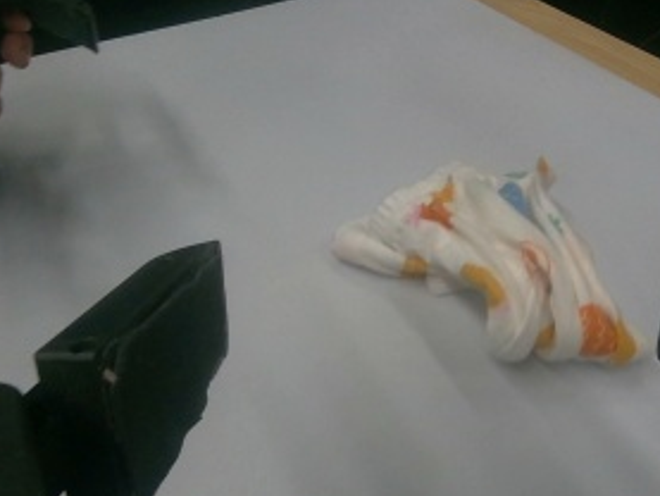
The distance from the camera to the garment at x=499, y=261 is 225 millimetres.
From the viewpoint, the surface at x=287, y=94 is farther than the surface at x=642, y=172 by approximately 96 millimetres.
Relative to the camera, the surface at x=220, y=375 sits at a depth of 254 millimetres.
From the viewpoint of this photo, the surface at x=508, y=268 is 222 millimetres away.
The direct distance between the garment at x=499, y=261 and the surface at x=508, y=268 works out to 5 millimetres.
The surface at x=27, y=346 is at a depth of 277 millimetres.
Taking depth into account, the surface at x=642, y=172 and the surface at x=220, y=375 are 295 millimetres apart.
